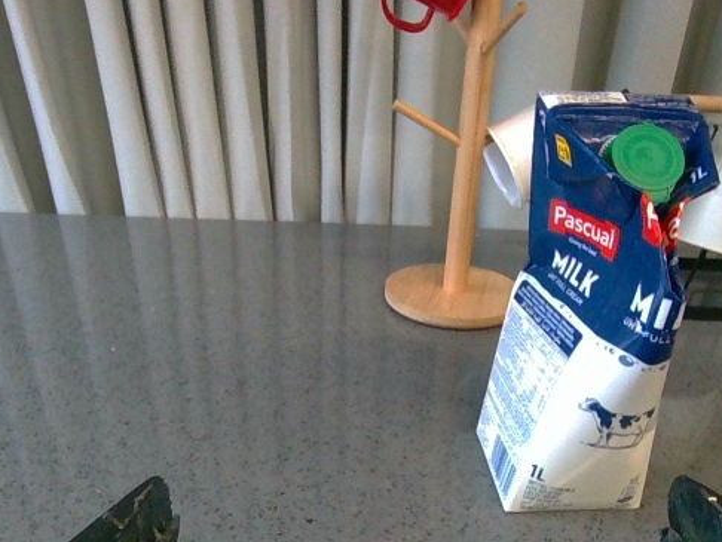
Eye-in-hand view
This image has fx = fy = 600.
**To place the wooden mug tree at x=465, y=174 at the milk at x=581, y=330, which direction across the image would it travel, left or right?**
right

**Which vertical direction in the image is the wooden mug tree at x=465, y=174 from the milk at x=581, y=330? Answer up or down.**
up

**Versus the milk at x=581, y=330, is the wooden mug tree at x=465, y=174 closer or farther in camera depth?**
farther

